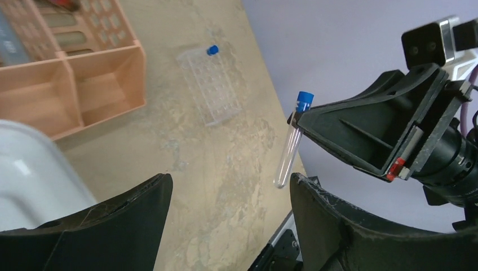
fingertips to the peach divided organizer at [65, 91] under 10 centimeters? no
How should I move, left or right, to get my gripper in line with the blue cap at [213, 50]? Left, judging by the image.
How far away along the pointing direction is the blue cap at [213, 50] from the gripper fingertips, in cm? Estimated 26.9 centimeters.
